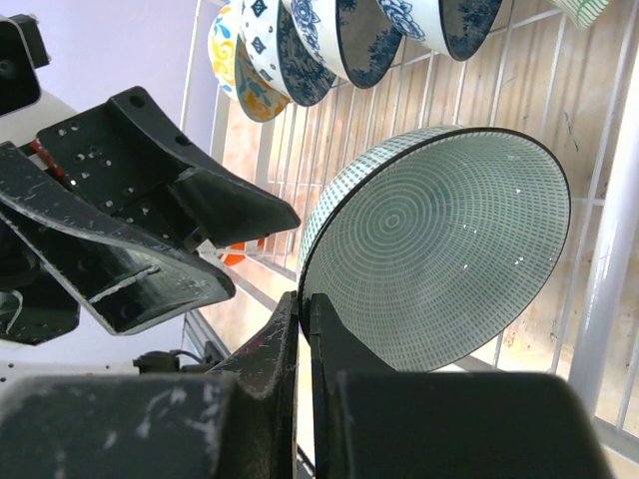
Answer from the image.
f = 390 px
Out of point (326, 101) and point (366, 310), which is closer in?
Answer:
Point (366, 310)
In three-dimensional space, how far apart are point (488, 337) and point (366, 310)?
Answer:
Approximately 5.7 centimetres
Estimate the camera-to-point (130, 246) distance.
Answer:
Approximately 15.7 centimetres
